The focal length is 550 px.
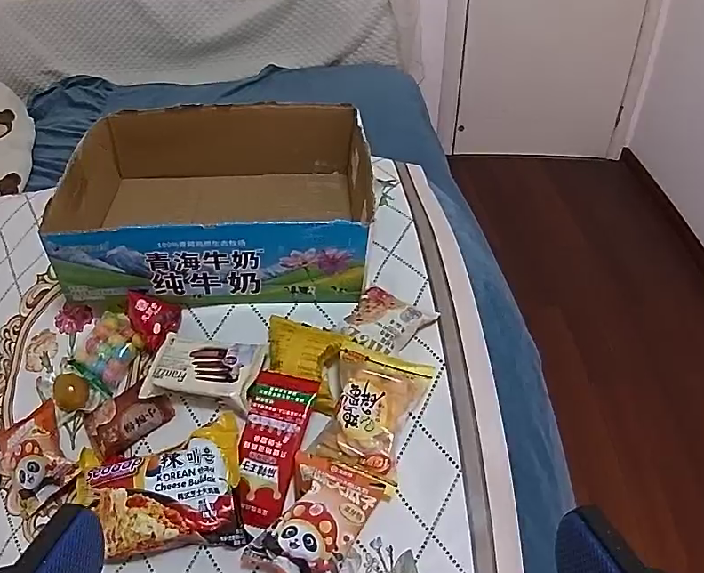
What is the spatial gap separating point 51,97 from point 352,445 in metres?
1.796

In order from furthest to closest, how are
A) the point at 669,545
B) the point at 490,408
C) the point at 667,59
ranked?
the point at 667,59, the point at 669,545, the point at 490,408

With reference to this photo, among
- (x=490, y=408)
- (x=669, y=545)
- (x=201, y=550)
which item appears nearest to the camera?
(x=201, y=550)

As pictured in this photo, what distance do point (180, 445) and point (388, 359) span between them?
0.204 meters

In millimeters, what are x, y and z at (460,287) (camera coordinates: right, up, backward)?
(112, 0, -563)

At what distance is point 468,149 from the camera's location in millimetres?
2266

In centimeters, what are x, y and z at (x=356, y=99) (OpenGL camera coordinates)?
(1.6, 57.9, -163.1)

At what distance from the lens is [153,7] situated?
5.283 feet

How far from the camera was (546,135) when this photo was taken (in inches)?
88.65

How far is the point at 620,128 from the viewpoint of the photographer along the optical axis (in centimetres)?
222.1

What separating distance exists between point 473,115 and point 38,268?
1.917 m

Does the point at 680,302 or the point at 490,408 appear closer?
the point at 490,408

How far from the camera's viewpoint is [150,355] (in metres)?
0.514

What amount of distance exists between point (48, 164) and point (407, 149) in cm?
103.8

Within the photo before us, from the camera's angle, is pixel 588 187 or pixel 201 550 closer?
pixel 201 550

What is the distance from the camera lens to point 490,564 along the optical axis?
0.405 metres

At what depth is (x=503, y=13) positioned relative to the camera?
72.45 inches

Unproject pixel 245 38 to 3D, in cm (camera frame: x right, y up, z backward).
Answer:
(-34.9, 85.2, -171.8)

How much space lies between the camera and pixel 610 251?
1.845 meters

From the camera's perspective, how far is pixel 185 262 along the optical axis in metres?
0.525

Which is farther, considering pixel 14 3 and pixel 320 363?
pixel 14 3

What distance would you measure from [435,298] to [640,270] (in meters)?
1.549

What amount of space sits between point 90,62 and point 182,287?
5.140 feet
